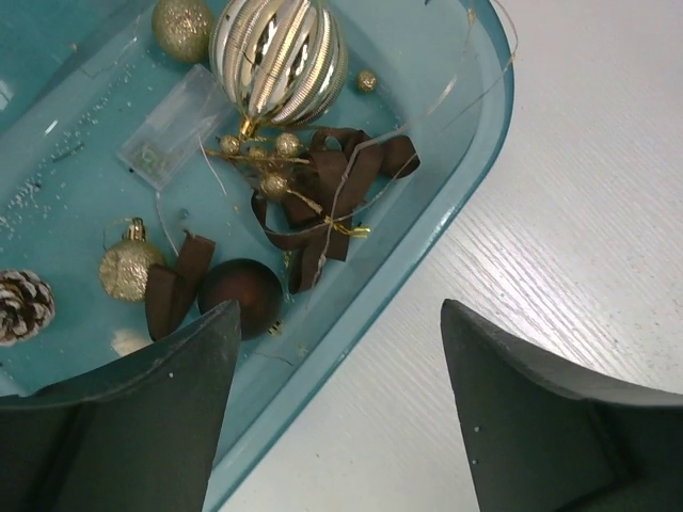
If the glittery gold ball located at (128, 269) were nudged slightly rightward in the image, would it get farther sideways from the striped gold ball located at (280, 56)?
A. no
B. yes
A. no
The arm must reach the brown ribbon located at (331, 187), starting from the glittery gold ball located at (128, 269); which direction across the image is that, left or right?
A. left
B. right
B. right
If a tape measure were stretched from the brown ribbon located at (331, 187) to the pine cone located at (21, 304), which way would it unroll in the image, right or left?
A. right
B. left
B. left
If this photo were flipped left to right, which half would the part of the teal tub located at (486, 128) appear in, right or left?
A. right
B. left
B. left
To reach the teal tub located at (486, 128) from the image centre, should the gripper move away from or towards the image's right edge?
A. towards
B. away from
A. towards
